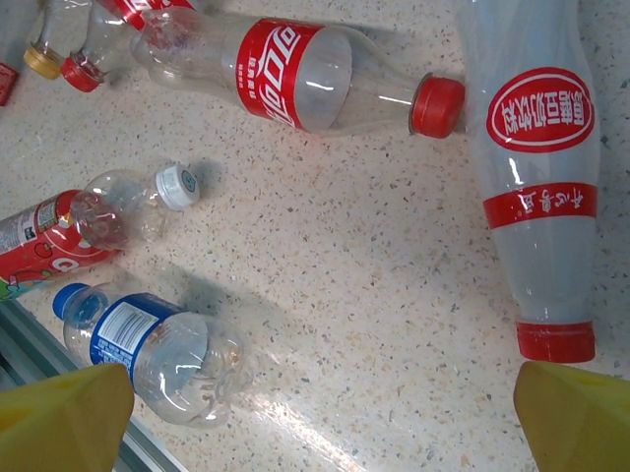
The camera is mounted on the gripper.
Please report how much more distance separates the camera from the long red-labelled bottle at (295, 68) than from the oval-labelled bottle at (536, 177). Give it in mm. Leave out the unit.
48
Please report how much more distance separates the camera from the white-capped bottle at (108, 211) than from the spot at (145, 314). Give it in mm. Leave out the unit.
46
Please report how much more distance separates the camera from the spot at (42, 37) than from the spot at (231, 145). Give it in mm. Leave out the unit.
60
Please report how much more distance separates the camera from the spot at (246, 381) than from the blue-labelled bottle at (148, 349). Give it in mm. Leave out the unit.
33
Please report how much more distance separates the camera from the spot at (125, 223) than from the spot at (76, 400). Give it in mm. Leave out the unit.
213
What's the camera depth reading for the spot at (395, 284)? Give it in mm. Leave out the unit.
225
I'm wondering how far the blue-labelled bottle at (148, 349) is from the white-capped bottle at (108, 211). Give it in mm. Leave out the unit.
118
